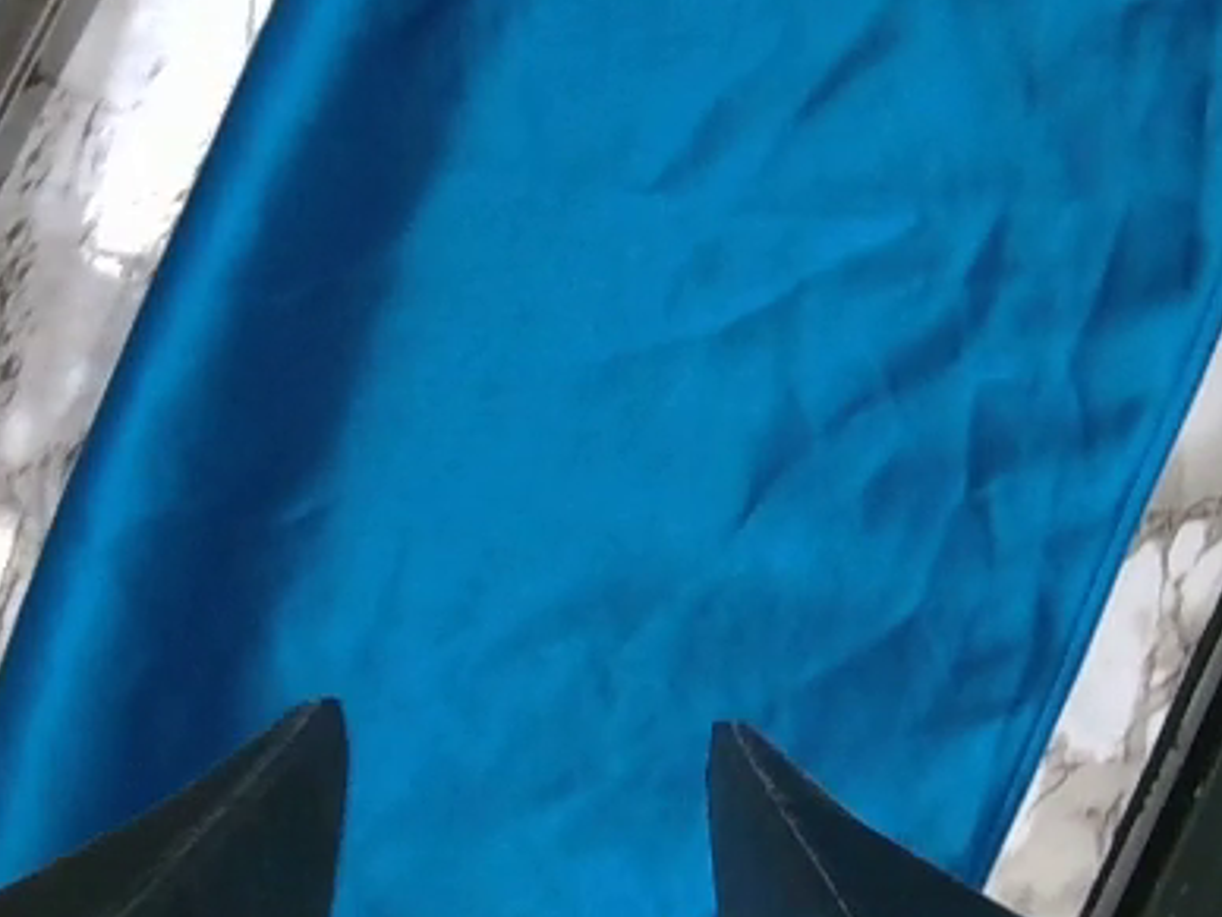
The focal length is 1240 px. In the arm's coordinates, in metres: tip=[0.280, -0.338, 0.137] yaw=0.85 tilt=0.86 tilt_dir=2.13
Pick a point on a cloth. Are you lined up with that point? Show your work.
Cloth: pixel (681, 319)
Going straight down, the gripper lands at: (366, 653)
Error right in the image ≈ 0.070 m
Error up in the image ≈ 0.072 m
Image right, in the arm's axes = (cos(yaw), sin(yaw)) = (cos(0.85), sin(0.85)) = (0.660, 0.751)
Image up, in the arm's axes = (-sin(yaw), cos(yaw)) = (-0.751, 0.660)
Move = error right * image right + error up * image up = 0.070 * (0.660, 0.751) + 0.072 * (-0.751, 0.660) = (-0.008, 0.100) m
Target = tip + move = (0.280, -0.338) + (-0.008, 0.100) = (0.272, -0.238) m
Distance to move = sqrt((-0.008)^2 + 0.100^2) = 0.100 m
Lined up (within 0.02 m)? 0.100 >= 0.02, so no
